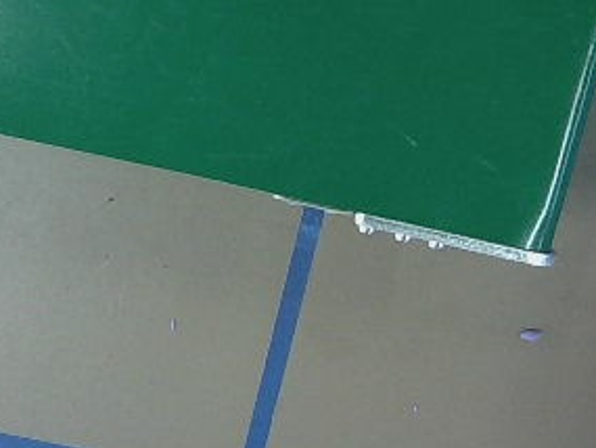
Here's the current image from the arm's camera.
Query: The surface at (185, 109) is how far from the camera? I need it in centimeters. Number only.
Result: 37
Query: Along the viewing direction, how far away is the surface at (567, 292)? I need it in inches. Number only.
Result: 18
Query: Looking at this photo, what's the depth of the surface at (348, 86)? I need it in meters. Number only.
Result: 0.37
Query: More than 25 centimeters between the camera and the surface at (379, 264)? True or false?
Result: True.
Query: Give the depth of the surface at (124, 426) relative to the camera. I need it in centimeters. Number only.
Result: 48
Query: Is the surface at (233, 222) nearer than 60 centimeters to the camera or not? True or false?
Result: True.
